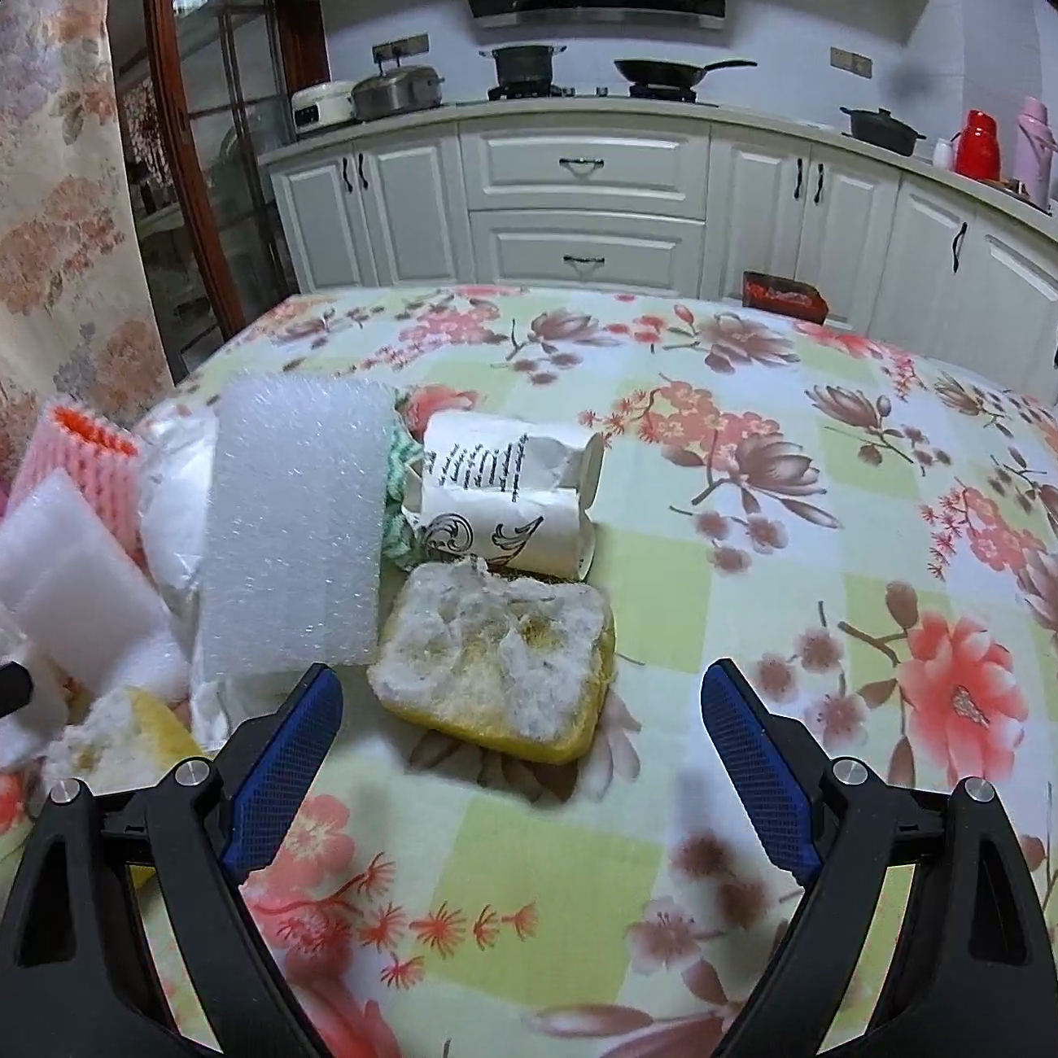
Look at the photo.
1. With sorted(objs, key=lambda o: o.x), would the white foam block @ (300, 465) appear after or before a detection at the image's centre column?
Before.
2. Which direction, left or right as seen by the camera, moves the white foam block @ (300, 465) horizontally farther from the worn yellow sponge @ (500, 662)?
Left.
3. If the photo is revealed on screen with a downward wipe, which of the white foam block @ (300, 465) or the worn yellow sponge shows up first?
The white foam block.
